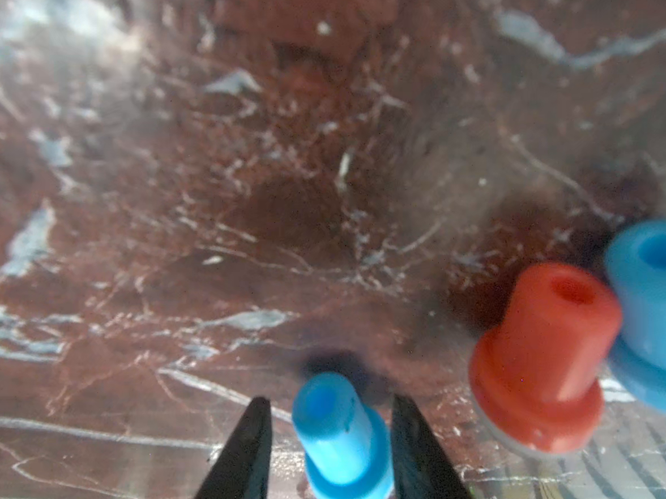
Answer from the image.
If a horizontal line swept down the image from its top edge, which would it touch first, the red stamp at 543,358 or the small blue stamp at 340,443?

The red stamp.

If a banner gradually covered the image from the top down, which of the red stamp at 543,358 or the small blue stamp at 340,443 would be hidden first?

The red stamp.

Turning the photo 90 degrees so its left edge becomes the bottom, would the red stamp at 543,358 be above or below the gripper?

Above.

If a crop box centered on the red stamp at 543,358 were slid until it was centered on the small blue stamp at 340,443, would it slide left or right?

Left.

